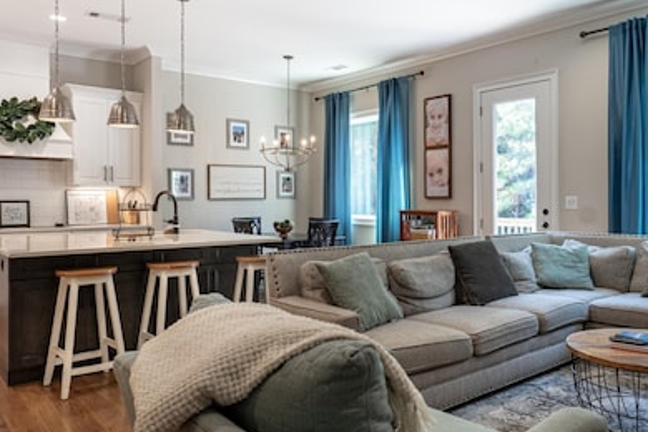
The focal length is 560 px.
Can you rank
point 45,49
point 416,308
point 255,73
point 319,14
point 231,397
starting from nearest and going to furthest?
point 231,397, point 416,308, point 319,14, point 45,49, point 255,73

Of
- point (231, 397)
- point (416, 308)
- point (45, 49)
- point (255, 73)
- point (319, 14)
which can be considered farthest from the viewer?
point (255, 73)

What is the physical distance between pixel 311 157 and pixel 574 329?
5.40 metres

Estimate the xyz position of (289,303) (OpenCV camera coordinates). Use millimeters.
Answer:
(-185, 502, 3247)

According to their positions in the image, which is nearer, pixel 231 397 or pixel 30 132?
pixel 231 397

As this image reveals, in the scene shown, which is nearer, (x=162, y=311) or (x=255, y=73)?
(x=162, y=311)

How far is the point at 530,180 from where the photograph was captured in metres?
5.58

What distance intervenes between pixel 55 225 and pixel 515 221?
5.20 m

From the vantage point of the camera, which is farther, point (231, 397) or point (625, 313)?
point (625, 313)

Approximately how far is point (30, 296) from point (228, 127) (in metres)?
4.34

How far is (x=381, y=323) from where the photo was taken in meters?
3.22

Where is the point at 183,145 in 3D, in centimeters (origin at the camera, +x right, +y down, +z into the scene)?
(-177, -90, 744)

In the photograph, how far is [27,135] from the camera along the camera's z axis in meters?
6.24

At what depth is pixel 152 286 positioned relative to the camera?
4153 mm

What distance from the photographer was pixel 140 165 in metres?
7.14

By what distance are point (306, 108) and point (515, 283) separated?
5239 millimetres

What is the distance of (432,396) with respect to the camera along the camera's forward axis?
2.93m

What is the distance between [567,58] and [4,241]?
505 centimetres

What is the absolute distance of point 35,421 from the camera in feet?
10.6

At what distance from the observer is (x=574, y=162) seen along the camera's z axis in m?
5.17

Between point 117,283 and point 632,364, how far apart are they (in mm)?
3440

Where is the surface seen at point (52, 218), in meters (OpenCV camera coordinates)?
(-3.09, 0.03, 6.84)

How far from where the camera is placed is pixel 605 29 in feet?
16.0
